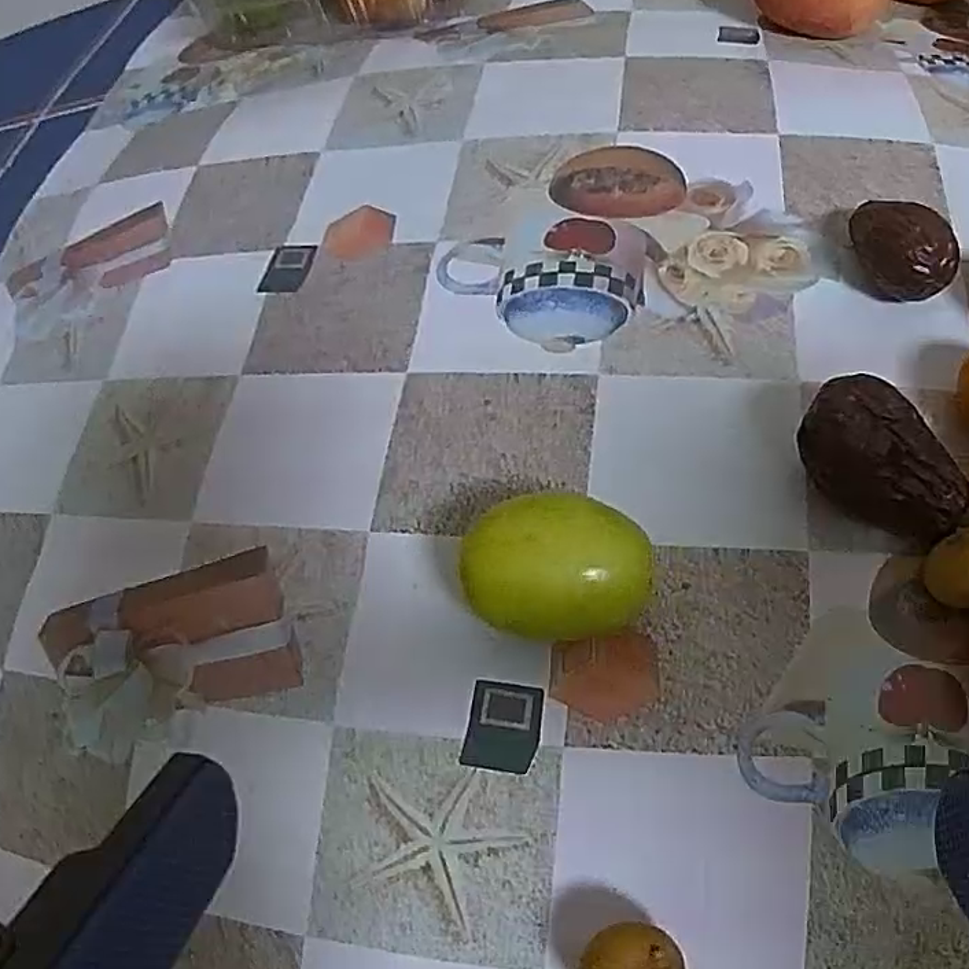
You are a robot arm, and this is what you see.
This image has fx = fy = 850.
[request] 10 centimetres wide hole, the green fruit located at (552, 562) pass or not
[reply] yes
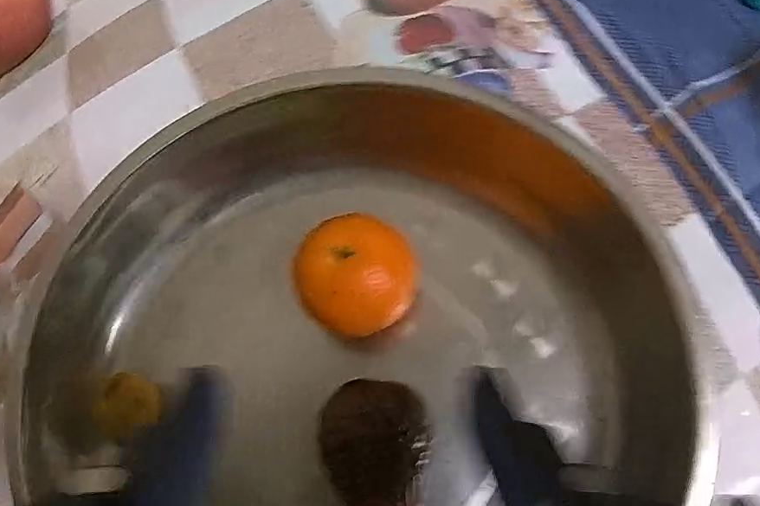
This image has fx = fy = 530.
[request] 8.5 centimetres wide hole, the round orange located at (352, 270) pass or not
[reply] yes
